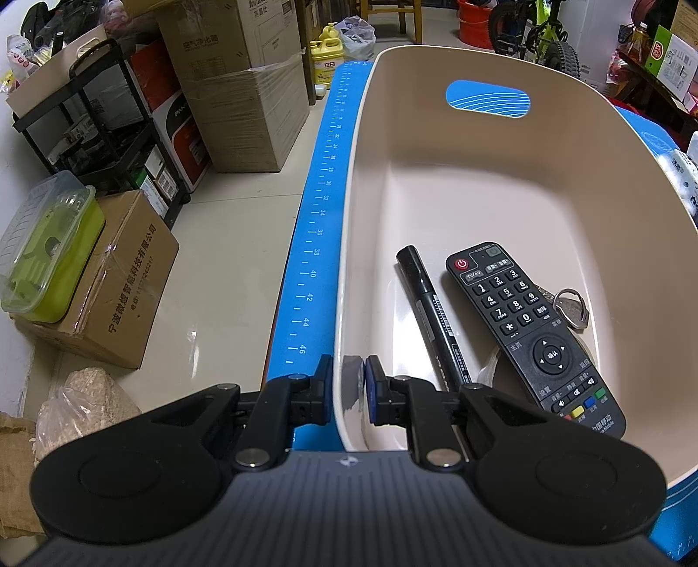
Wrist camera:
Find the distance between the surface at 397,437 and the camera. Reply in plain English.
The distance between the lens and the surface at 397,437 is 16.7 cm.
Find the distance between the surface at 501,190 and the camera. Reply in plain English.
The distance between the lens and the surface at 501,190 is 27.2 cm.
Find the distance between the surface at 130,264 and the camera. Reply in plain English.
The distance between the lens and the surface at 130,264 is 64.4 cm.
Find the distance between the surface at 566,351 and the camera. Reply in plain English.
The distance between the lens and the surface at 566,351 is 15.7 cm.
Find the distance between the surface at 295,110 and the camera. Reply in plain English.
The distance between the lens and the surface at 295,110 is 98.7 cm.
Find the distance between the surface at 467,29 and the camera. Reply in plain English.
The distance between the lens and the surface at 467,29 is 146.8 cm.
